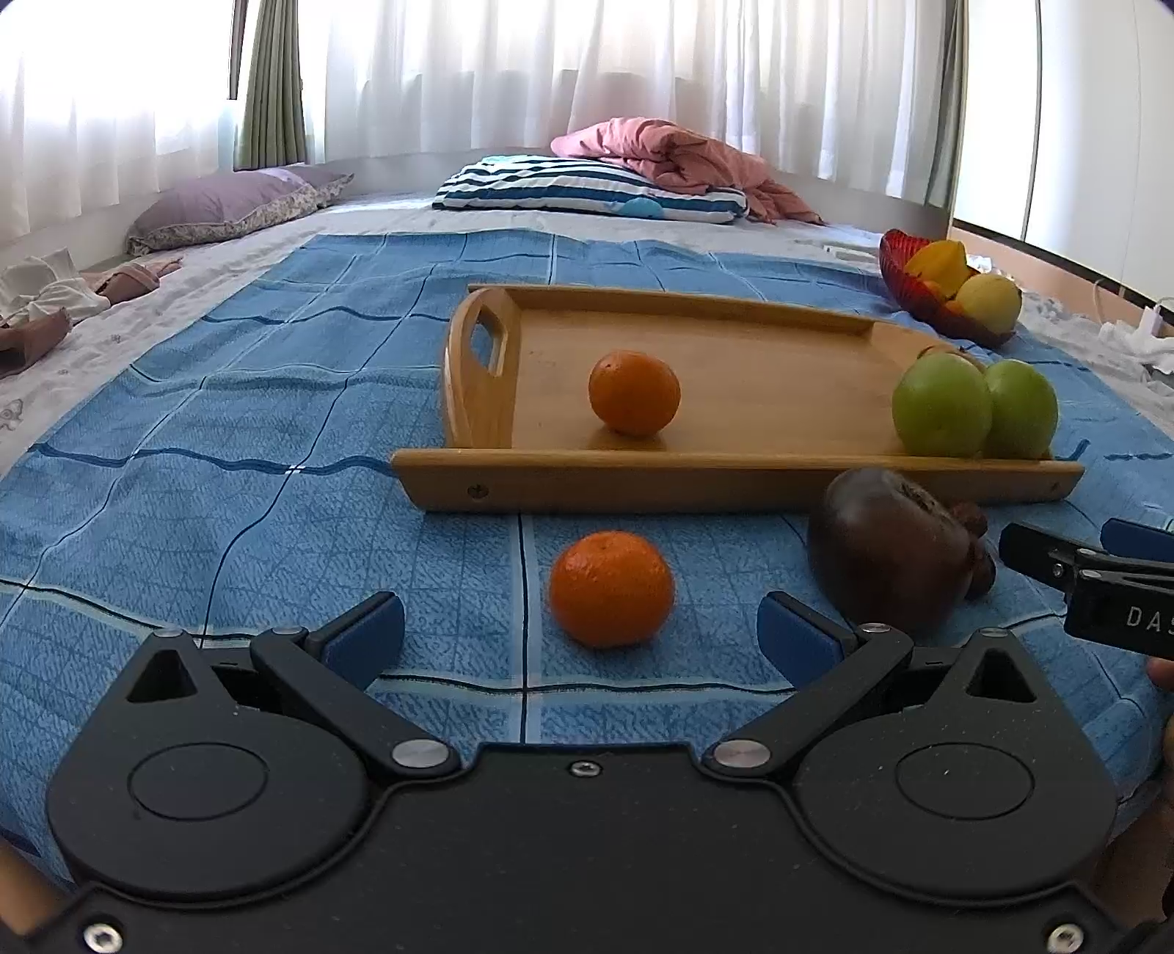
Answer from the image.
Question: Between the green fruit at [939, 398] and the wooden tray, what's closest to the camera?
(A) the wooden tray
(B) the green fruit
Answer: (B)

Question: What gripper opening do I need for the orange at [609, 591]?
(A) 4 cm
(B) 2 cm
(C) 1 cm
Answer: (A)

Question: How far do you reckon the orange at [609, 591] is from the wooden tray at [784, 389]?
(A) 23 cm
(B) 38 cm
Answer: (A)

